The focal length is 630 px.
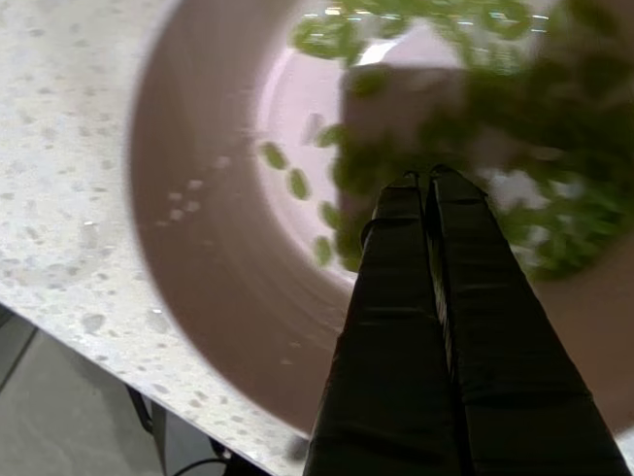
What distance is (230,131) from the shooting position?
0.492 feet

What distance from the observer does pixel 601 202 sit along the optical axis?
14.6 centimetres

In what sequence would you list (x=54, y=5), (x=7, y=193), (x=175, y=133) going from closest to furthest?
(x=175, y=133) → (x=54, y=5) → (x=7, y=193)

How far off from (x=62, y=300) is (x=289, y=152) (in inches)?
3.45

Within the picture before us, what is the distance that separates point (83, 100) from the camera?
16.5 cm

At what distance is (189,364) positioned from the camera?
19.9 centimetres

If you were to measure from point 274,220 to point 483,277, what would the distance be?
0.077 metres

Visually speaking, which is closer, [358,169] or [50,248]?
[358,169]

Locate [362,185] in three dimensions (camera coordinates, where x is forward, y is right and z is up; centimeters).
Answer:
(15.8, 1.2, 1.3)

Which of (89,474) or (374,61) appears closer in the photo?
(374,61)

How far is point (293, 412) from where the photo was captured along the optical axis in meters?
0.146

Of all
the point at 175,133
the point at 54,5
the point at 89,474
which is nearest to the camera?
the point at 175,133

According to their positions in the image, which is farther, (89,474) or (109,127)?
(89,474)

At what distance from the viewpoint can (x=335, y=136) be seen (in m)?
0.155

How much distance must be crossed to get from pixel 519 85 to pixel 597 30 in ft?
0.065

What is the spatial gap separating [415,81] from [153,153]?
0.060 metres

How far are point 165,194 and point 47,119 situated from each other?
0.163 ft

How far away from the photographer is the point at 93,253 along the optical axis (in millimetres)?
186

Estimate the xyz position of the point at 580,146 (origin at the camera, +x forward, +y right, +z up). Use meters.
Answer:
(0.142, 0.062, 0.021)

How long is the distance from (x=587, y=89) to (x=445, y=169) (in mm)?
37

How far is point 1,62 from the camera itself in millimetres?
165

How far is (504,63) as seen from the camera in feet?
0.454

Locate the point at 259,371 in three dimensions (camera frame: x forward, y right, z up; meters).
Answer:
(0.147, -0.013, -0.030)
